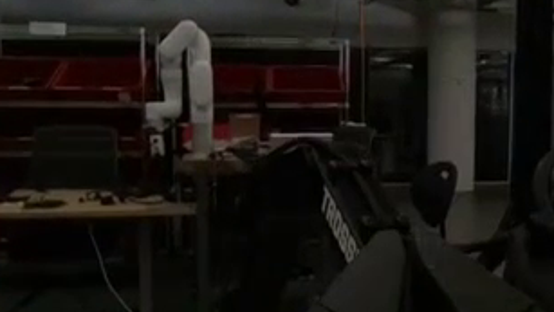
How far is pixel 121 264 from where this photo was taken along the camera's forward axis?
342.6 cm

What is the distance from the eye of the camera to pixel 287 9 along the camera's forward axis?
17.727ft

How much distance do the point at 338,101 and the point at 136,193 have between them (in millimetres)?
2020

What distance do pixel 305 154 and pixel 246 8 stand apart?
5.160 m

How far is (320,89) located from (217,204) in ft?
7.516

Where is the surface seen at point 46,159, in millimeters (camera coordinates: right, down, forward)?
(-1347, 23, 3672)

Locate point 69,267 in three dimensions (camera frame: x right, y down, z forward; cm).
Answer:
(-112.6, 61.8, 339.3)

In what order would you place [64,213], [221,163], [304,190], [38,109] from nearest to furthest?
[304,190] → [221,163] → [64,213] → [38,109]

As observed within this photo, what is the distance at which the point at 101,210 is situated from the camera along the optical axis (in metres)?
2.930

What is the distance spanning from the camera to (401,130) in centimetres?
520.4

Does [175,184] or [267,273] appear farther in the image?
[175,184]

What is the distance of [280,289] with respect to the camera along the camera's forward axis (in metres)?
0.603

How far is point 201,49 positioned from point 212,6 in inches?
112.30

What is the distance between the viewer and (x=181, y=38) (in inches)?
106.01

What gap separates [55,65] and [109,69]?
386 millimetres

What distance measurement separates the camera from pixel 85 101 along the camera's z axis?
13.573 ft

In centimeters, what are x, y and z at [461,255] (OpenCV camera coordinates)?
(2.9, 1.6, 9.0)

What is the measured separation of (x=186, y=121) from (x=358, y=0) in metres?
3.032

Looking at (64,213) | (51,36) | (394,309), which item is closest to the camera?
(394,309)

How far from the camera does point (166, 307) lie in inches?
140.11

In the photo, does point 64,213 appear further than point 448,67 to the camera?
No

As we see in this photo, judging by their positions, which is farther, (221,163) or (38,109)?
(38,109)

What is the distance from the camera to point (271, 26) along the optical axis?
538.7cm
